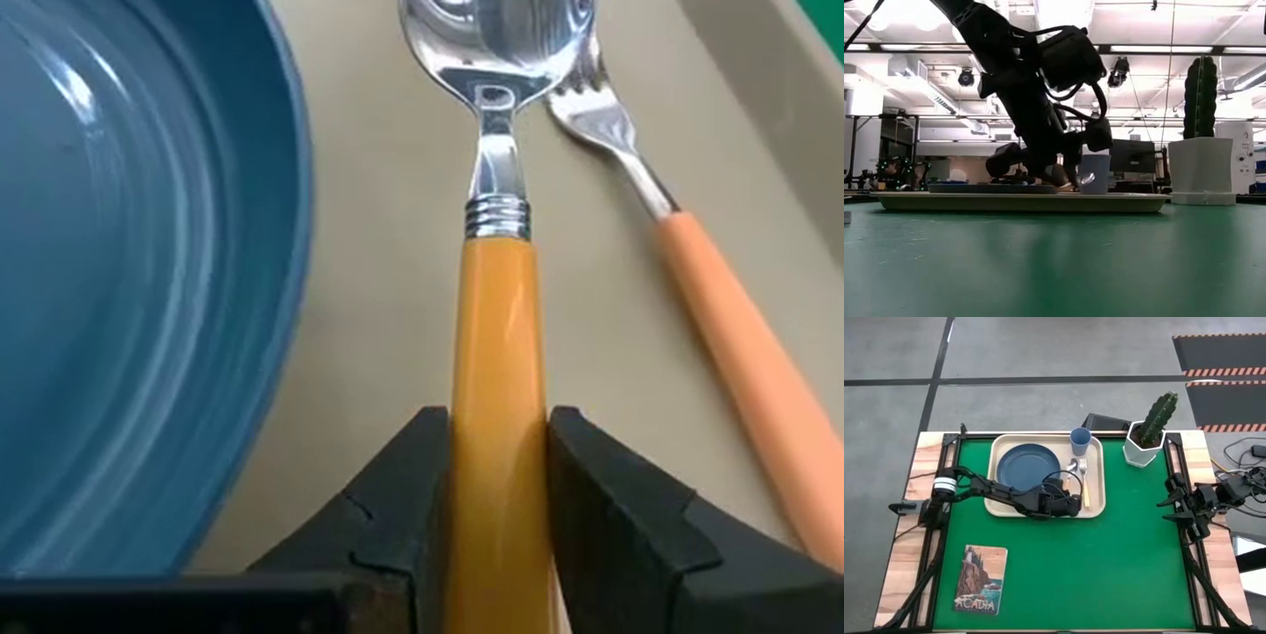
Under 30 centimetres from the camera, the fork at (x=743, y=364)? Reply YES or NO.

YES

I want the depth gap: how far behind the spoon at (x=496, y=251) is the spot at (x=331, y=280)? Give it in cm. Reply in plain English.

About 4.3 centimetres further away.

Give the 3D distance separating the fork at (x=743, y=364) and the spoon at (x=496, y=251). Give it in cm. Reply in plain English.

~8.2 centimetres

What's the straight distance from the spot at (x=388, y=138) over to the spot at (x=331, y=280)? Give it in cm. Reply in plain English.

Roughly 4.8 centimetres.

